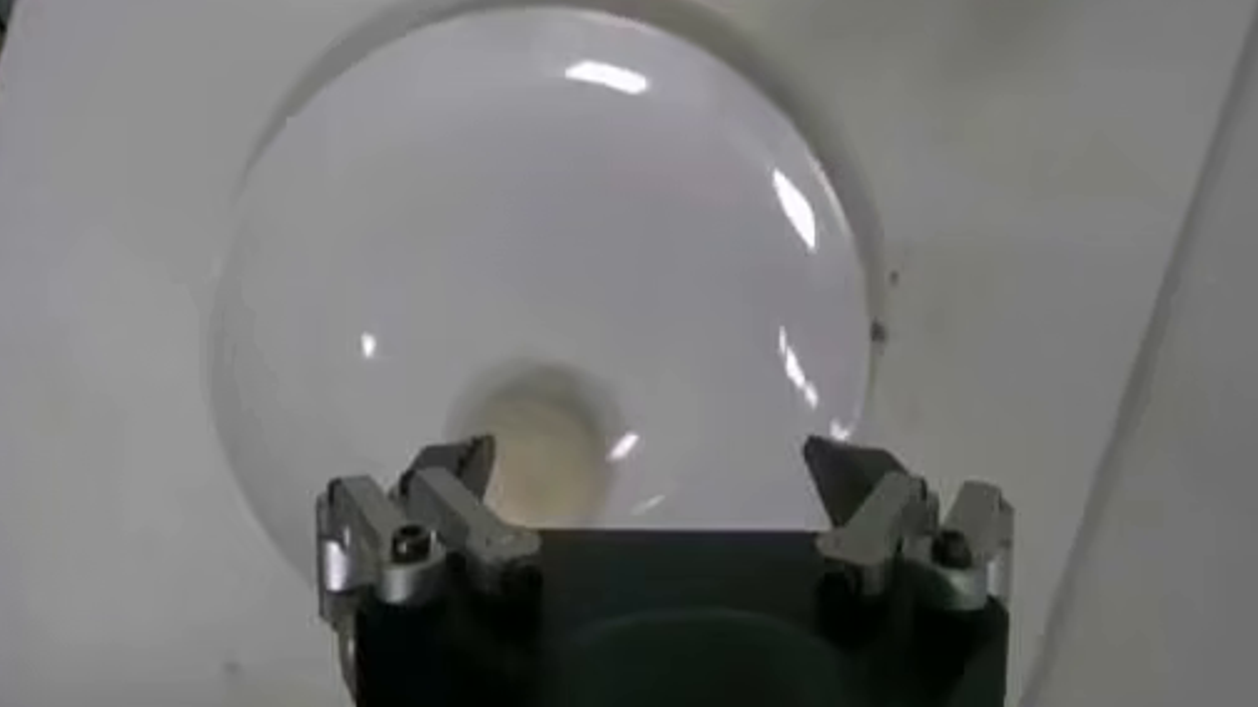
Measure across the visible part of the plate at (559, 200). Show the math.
Physical size ≈ 32.8 cm
Opposite edges: (214, 293), (877, 241)
Size in pixels = √((877 - 214)² + (293 - 241)²) = 665 px
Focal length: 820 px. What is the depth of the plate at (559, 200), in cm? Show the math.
Distance = focal length · physical size / size in pixels = 820 · 32.8 / 665 = 40.4 cm
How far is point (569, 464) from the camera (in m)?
0.399
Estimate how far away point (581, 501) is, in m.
0.402
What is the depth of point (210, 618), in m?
0.405
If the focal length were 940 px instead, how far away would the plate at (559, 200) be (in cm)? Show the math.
Distance = focal length · physical size / size in pixels = 940 · 32.8 / 665 = 46.4 cm
